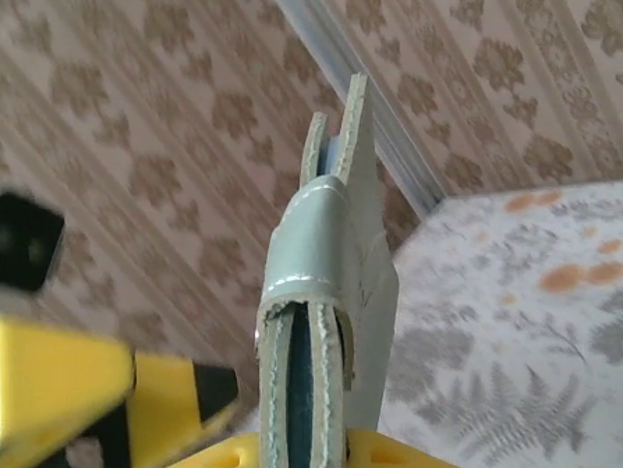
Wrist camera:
Question: Quick one: depth of the spot at (464,412)?
Answer: 46.4 cm

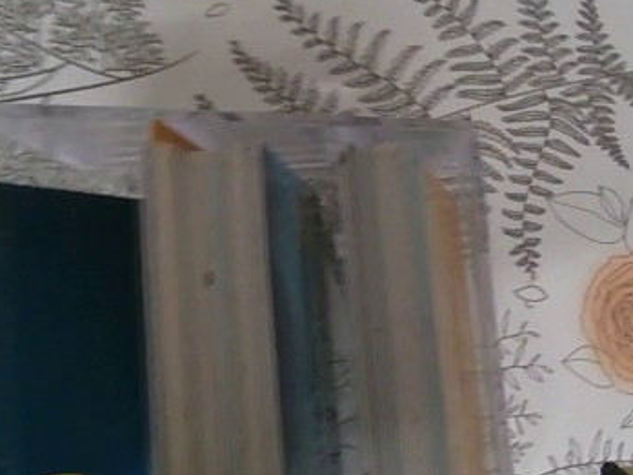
Question: Quick one: depth of the spot at (91,162)?
Answer: 18.2 cm

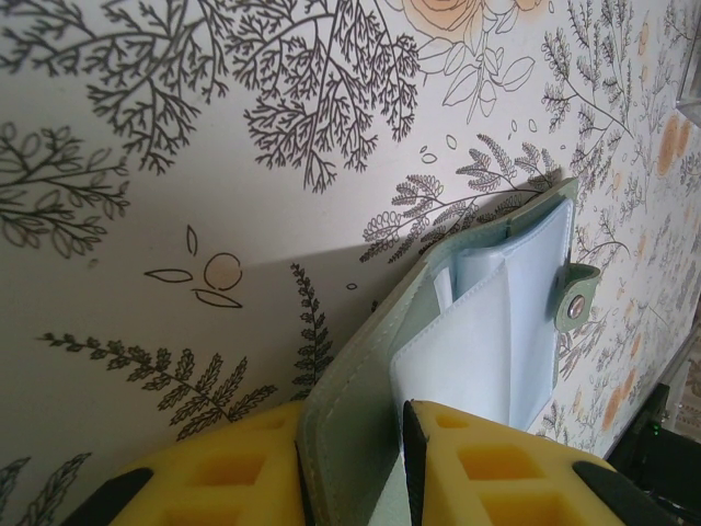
Question: Quick one: depth of the spot at (468,283)?
Answer: 11.9 cm

